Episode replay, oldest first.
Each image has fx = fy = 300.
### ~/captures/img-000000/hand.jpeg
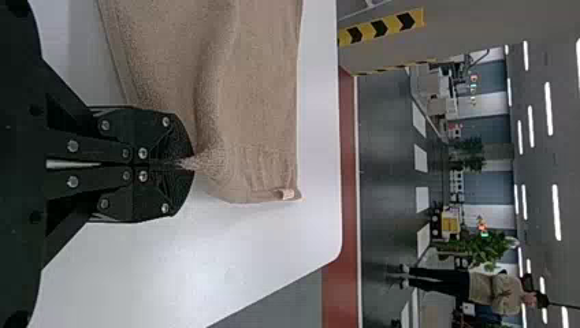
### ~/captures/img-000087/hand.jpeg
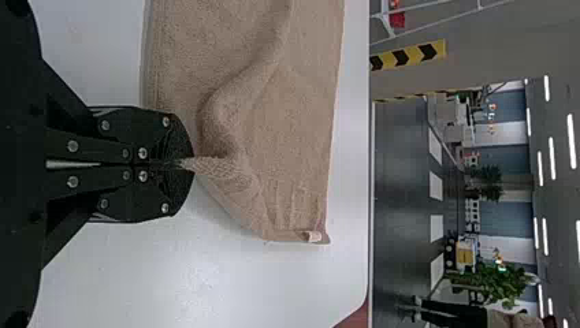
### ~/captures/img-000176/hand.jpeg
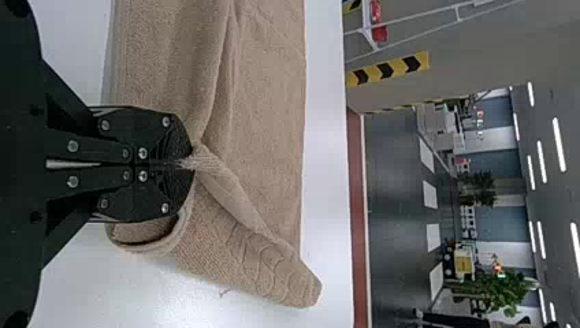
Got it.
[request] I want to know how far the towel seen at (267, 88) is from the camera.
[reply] I'd say 14.8 inches.
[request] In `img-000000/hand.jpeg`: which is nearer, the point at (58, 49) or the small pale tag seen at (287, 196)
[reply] It looks like the point at (58, 49) is nearer.
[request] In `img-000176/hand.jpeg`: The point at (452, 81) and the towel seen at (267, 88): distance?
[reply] It's about 93.8 inches.
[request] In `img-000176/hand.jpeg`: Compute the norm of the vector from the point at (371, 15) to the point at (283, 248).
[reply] Approximately 83.6 inches.
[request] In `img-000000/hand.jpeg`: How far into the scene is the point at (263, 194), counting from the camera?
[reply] I'd say 14.6 inches.
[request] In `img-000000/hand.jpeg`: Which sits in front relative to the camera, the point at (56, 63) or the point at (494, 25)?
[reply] The point at (56, 63) sits closer.
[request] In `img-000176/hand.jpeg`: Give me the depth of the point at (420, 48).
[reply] The camera is 81.2 inches from the point at (420, 48).
